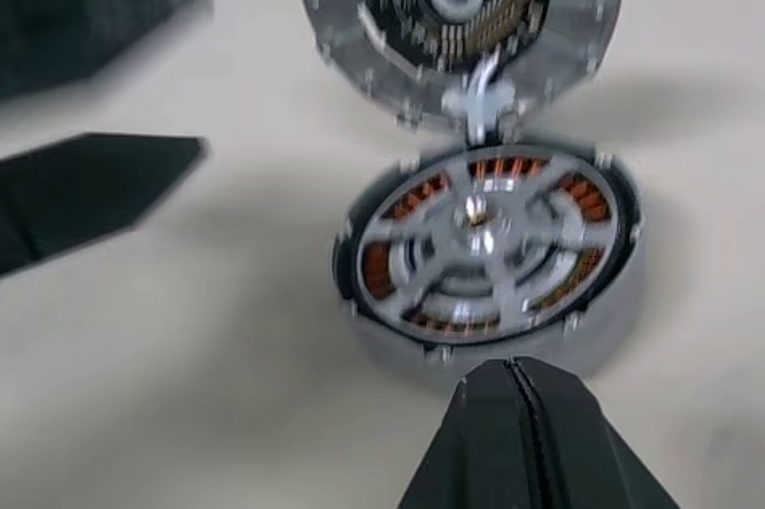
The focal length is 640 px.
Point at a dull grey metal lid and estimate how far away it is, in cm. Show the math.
Pixel: (411, 2)
Edge pixels: (313, 26), (614, 26)
Size in pixels = 614 - 313 = 301 px
Actual size ~ 9.0 cm
Distance = focal length * actual size / size in pixels = 640 * 9.0 / 301 = 19.1 cm
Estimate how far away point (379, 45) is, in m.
0.20
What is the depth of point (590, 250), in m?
0.18
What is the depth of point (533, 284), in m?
0.18
